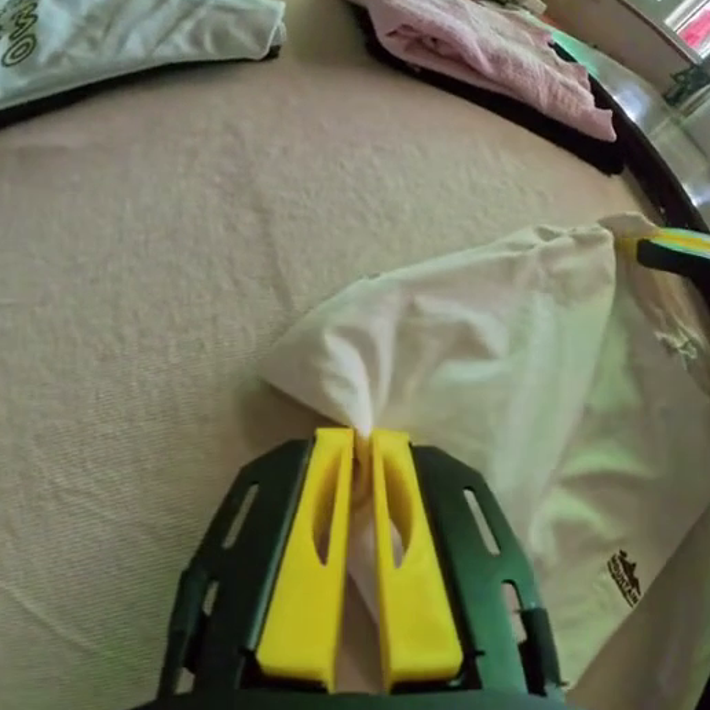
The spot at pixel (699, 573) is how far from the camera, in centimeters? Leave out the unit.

20.7

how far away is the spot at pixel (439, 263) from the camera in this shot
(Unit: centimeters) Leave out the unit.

21.6

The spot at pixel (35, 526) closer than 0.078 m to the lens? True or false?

False.

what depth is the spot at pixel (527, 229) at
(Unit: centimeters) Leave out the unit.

26.1

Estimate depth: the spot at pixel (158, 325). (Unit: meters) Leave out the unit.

0.165

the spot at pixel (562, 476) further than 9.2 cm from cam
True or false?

True.

